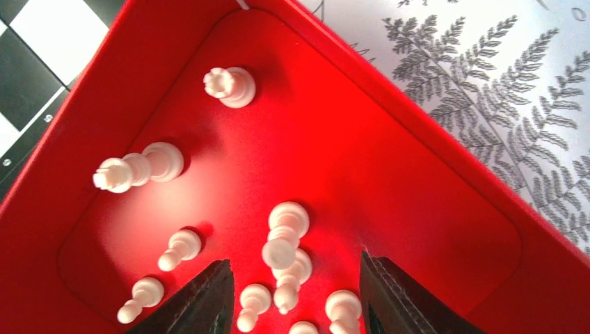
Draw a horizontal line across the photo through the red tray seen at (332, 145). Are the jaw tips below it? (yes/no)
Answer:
Yes
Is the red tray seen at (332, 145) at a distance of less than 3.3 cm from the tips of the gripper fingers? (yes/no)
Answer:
No
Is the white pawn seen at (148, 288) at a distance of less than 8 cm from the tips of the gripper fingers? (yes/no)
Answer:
No
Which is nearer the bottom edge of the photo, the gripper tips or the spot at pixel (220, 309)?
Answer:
The spot at pixel (220, 309)
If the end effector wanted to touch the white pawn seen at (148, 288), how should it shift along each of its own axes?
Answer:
8.0 cm to the left, 5.0 cm down and 3.9 cm forward
